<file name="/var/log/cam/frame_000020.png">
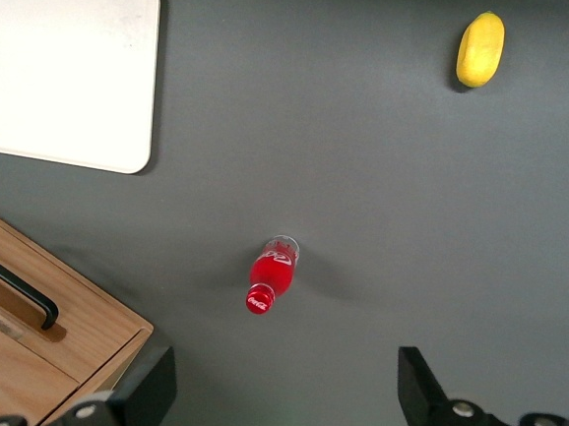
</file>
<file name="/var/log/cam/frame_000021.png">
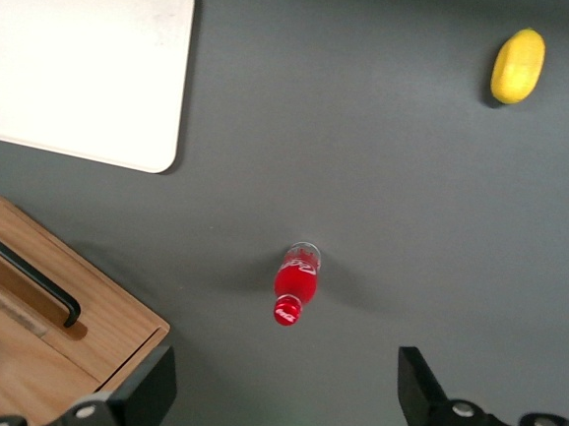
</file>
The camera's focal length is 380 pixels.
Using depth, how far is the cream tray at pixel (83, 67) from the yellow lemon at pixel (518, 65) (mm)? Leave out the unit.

581

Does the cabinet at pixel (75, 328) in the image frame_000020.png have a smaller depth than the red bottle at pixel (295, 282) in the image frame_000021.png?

Nope

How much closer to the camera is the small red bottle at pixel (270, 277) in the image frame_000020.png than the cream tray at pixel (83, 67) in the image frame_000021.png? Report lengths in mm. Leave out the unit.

96

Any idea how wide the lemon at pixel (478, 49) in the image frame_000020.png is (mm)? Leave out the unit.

53

